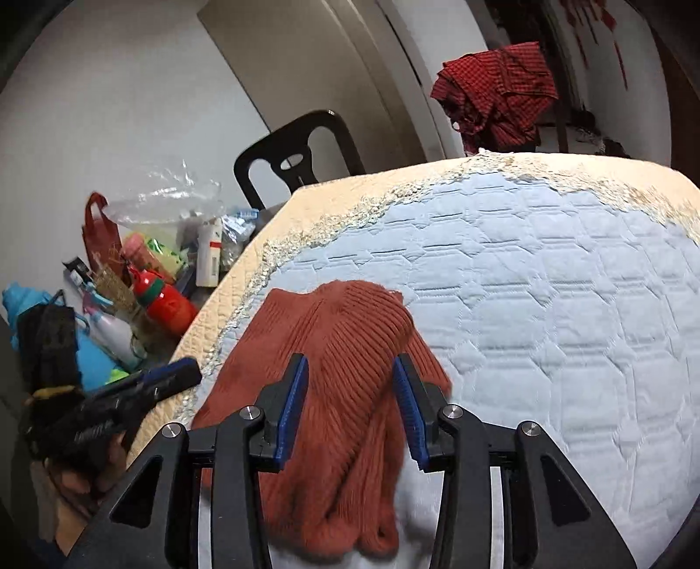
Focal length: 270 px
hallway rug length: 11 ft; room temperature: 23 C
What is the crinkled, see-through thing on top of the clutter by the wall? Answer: A clear plastic bag.
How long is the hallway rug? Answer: The hallway rug is 11 ft long.
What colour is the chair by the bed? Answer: The chair is black.
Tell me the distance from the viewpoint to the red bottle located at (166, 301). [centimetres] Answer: 38.2 centimetres
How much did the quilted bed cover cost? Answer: Can't tell from the photo.
